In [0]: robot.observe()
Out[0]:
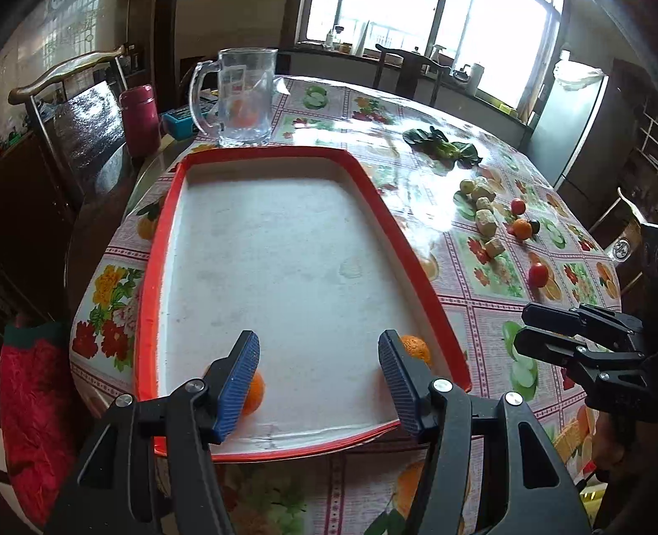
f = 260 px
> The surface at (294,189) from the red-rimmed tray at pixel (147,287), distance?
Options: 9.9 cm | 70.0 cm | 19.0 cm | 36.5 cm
19.0 cm
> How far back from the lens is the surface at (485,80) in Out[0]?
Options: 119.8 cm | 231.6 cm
119.8 cm
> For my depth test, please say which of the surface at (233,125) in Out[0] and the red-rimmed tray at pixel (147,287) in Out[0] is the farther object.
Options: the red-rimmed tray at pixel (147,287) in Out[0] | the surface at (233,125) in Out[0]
the surface at (233,125) in Out[0]
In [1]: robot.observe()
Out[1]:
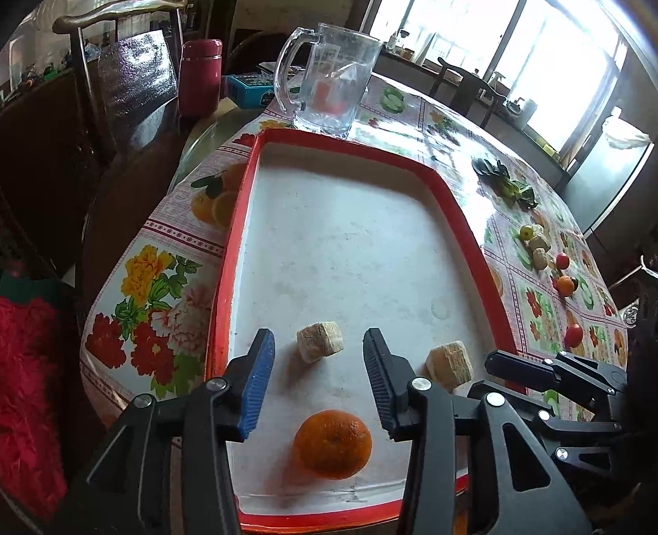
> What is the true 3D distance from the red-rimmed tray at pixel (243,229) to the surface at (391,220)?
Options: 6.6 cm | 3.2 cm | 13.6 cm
13.6 cm
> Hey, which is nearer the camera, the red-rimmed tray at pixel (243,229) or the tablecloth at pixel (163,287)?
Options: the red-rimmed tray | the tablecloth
the tablecloth
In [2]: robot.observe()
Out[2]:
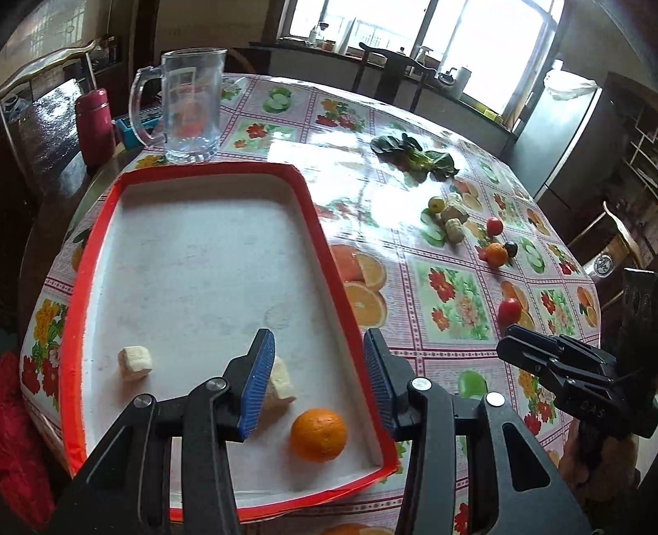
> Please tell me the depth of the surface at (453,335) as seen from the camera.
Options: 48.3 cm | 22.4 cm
22.4 cm
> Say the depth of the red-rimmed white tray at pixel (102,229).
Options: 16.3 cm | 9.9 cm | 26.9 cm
16.3 cm
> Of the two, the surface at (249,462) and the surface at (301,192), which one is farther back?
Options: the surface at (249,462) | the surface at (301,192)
the surface at (301,192)
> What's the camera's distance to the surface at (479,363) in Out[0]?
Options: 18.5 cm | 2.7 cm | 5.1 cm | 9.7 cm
18.5 cm
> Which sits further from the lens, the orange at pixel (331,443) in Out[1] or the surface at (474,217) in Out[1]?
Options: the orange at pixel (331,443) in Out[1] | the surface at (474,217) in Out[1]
the surface at (474,217) in Out[1]
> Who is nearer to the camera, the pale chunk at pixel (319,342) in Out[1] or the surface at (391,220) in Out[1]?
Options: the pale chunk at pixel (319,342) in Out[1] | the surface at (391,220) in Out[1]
the pale chunk at pixel (319,342) in Out[1]
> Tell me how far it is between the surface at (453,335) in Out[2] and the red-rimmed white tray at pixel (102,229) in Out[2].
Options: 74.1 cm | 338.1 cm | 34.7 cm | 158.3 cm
34.7 cm
